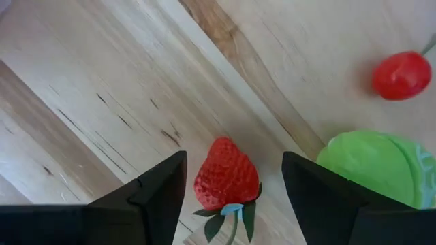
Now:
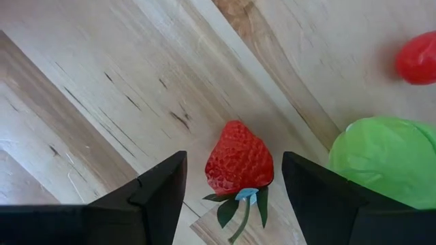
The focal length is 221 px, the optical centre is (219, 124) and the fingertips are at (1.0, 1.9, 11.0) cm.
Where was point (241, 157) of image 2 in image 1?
[227, 174]
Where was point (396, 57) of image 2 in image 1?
[372, 75]
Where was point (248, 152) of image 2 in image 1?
[234, 169]
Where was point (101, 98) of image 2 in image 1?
[94, 119]
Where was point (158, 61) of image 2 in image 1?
[149, 83]
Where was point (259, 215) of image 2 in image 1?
[244, 230]
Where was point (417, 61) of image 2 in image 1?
[391, 79]
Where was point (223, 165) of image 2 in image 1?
[209, 181]
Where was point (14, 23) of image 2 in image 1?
[11, 51]
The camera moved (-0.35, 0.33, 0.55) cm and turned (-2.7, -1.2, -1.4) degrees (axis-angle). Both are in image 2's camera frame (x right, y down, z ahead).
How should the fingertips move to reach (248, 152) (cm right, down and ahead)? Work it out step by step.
In image 1: (234, 169)
Lens distortion: small
Without the rotation = (234, 169) rotated by (2.7, 1.2, 1.4) degrees = (238, 159)
Disparity in x = 238 - 248 = -10 px
Pixels from centre = 238 - 219 = 19 px
Depth = (focal length * move right - pixels from centre * move ahead) / disparity = (221 * (-0.35) - 19 * 0.55) / (-10) = (-77.35 - 10.45) / (-10) = -87.8 / (-10) = 8.8 cm
Right of the camera = (x - centre x) * depth / focal length = (248 - 219) * 8.8 / 221 = 1.2 cm
Down from the camera = (y - centre y) * depth / focal length = (152 - 124) * 8.8 / 221 = 1.1 cm
Offset = (right, down, depth) - fingertips = (1.2, 1.1, 8.8) - (1.0, 1.9, 11.0) = (0.2, -0.8, -2.2) cm
Is that point where the fingertips would close? maybe
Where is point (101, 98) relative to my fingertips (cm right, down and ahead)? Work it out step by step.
In image 1: (94, 119)
Lens distortion: small
Without the rotation = (94, 119) rotated by (2.7, 1.2, 1.4) degrees = (100, 106)
Disparity in y = 106 - 98 = 8 px, too small to triangulate
Depth: about 11.2 cm
Right of the camera = (x - centre x) * depth / focal length = (101 - 219) * 11.2 / 221 = -6.0 cm
Down from the camera = (y - centre y) * depth / focal length = (98 - 124) * 11.2 / 221 = -1.3 cm
Offset = (right, down, depth) - fingertips = (-6.0, -1.3, 11.2) - (1.0, 1.9, 11.0) = (-7.0, -3.2, 0.2) cm
Is that point where the fingertips would close? no
